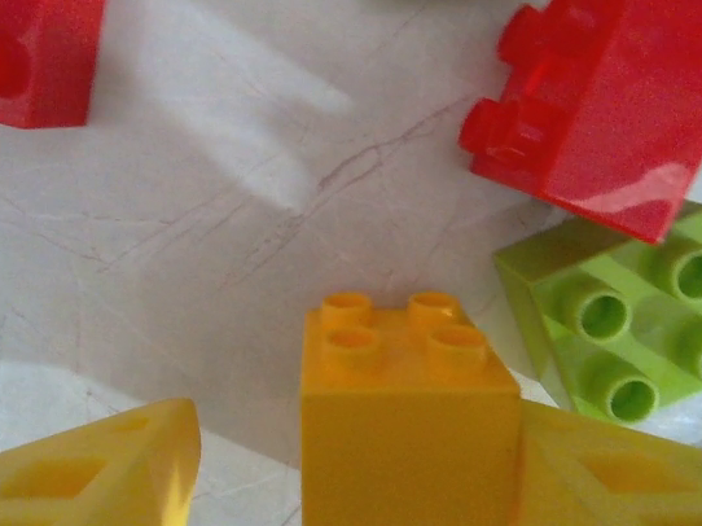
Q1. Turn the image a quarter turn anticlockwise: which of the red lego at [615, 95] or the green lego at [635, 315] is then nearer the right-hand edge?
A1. The green lego.

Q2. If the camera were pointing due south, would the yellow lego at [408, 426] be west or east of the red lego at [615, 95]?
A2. East.

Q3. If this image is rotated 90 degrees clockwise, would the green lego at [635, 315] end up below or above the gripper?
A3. Below.

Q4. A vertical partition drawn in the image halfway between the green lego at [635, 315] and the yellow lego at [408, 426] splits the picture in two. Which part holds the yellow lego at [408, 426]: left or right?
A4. Left.

